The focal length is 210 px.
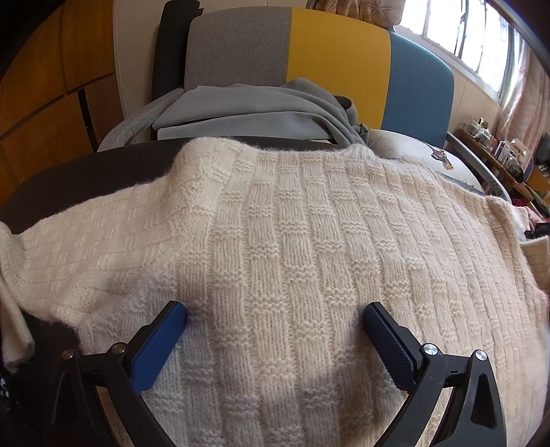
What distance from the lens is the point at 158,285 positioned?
4.31 inches

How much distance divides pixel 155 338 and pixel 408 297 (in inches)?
5.52

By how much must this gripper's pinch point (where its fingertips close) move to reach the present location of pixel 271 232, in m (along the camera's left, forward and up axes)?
(0.001, 0.005, 0.040)

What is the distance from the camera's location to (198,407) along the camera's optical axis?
7.6 cm

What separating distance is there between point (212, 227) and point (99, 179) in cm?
21.3

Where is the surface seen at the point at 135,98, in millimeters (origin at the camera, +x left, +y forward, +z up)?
(786, 805, 807)

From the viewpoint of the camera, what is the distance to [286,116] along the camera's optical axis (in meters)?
0.447

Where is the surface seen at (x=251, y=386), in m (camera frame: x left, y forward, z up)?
(0.010, 0.084, -0.070)

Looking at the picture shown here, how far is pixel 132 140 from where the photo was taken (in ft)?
1.276

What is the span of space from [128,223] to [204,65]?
2.438ft

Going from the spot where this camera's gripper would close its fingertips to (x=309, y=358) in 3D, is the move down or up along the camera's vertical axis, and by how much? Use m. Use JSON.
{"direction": "down", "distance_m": 0.024}

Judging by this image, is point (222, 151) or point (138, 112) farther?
point (138, 112)

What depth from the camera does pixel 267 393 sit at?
0.082 m

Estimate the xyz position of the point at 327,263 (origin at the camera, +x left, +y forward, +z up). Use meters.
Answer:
(-0.032, 0.124, -0.014)

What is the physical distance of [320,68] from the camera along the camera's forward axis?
538 mm

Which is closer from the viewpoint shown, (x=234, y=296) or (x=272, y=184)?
(x=234, y=296)

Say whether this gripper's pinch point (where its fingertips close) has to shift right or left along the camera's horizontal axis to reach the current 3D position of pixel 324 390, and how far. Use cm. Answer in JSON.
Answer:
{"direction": "right", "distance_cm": 2.5}

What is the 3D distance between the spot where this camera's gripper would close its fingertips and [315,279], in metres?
0.030

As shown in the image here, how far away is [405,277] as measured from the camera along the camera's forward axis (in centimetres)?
11.7

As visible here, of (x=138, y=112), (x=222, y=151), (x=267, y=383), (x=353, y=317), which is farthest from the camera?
(x=138, y=112)

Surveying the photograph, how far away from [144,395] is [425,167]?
13.65 inches

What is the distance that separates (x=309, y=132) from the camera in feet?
1.530

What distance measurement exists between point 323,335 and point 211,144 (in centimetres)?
15.8

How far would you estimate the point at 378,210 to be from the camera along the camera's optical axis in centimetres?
15.4

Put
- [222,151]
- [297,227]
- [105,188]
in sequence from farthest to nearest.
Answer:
[105,188] > [222,151] > [297,227]

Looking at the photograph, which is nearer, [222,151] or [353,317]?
[353,317]

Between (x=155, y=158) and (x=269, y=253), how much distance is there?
0.212 m
